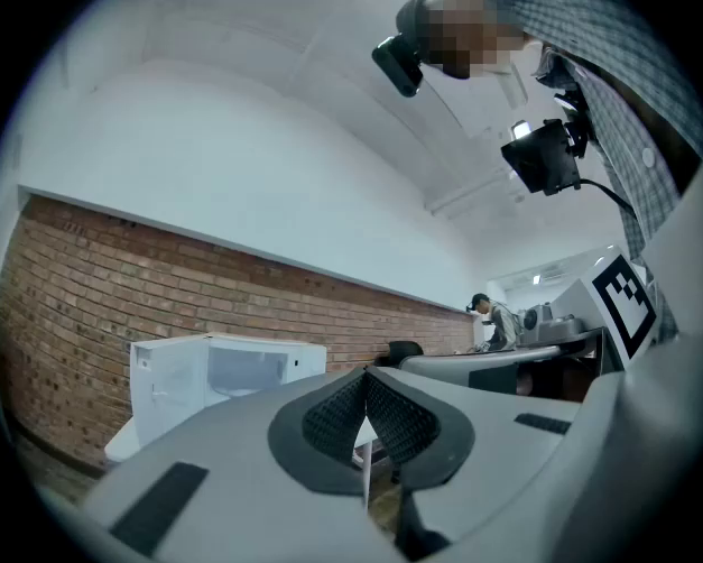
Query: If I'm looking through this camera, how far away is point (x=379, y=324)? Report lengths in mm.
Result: Roughly 1390 mm
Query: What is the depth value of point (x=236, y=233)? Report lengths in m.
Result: Roughly 0.757 m
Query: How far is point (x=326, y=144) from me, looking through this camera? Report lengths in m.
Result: Roughly 1.298 m
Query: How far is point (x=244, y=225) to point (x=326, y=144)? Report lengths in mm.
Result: Roughly 1140 mm
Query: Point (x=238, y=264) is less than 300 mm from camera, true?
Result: No
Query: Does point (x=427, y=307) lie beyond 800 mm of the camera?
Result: Yes
